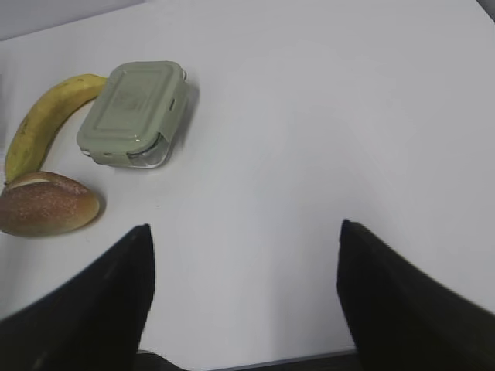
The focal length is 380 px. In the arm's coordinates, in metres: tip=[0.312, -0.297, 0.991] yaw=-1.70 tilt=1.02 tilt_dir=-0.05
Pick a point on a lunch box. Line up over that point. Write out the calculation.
Lunch box: at (132, 112)
Spot straight below the gripper: (277, 356)
Gap right in the image ≈ -0.143 m
Gap up in the image ≈ 0.242 m
Image right, in the arm's axes = (cos(yaw), sin(yaw)) = (cos(-1.70), sin(-1.70)) = (-0.129, -0.992)
Image up, in the arm's axes = (-sin(yaw), cos(yaw)) = (0.992, -0.129)
Move = gap right × image right + gap up × image up = -0.143 × (-0.129, -0.992) + 0.242 × (0.992, -0.129) = (0.259, 0.111) m
Goal = tip + move = (0.312, -0.297) + (0.259, 0.111) = (0.571, -0.186) m
Distance to move = √(0.259² + 0.111²) = 0.282 m
Lined up before moving (within 0.02 m)? 0.282 ≥ 0.02, so no
